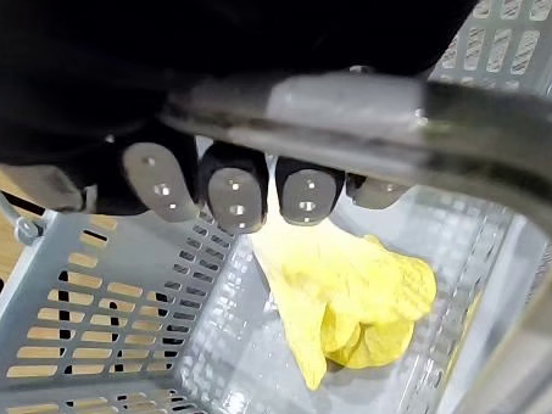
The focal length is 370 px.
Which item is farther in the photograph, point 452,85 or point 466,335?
point 466,335

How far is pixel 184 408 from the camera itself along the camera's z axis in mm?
320

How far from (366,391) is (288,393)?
0.07 m

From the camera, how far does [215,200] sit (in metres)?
0.09

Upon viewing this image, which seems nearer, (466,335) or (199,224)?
(466,335)

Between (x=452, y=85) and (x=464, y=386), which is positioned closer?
(x=452, y=85)

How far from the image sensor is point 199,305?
0.37 m

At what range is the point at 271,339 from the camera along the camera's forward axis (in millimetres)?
339

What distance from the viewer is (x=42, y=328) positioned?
248 millimetres

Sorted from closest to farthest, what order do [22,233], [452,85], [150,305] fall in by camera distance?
1. [452,85]
2. [22,233]
3. [150,305]

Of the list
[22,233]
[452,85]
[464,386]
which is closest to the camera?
[452,85]

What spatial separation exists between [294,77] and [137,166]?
1.61 inches

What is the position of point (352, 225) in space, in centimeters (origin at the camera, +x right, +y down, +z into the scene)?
(6.7, 1.7, 33.0)

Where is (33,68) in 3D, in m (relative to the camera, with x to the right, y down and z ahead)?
(-0.033, -0.019, 0.049)

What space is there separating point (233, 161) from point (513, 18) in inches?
7.98

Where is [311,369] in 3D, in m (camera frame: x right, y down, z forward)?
(0.029, 0.133, 0.294)

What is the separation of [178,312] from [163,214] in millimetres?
282

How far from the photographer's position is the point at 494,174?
0.05 meters

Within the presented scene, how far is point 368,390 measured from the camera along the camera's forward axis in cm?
29.2

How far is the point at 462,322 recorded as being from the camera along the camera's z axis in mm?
281

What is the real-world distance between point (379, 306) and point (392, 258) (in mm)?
41

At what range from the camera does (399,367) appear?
291mm
